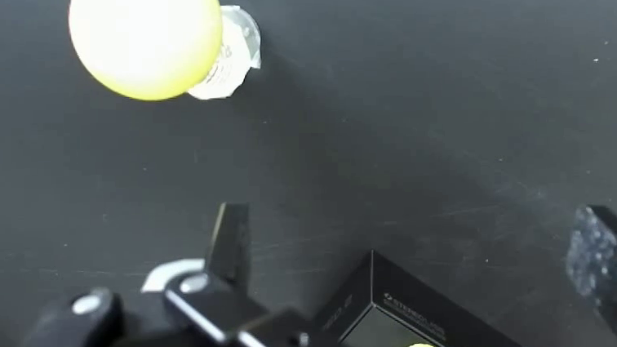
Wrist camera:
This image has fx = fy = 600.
Of point [432, 31] and point [477, 297], the lower depth value goes to point [432, 31].
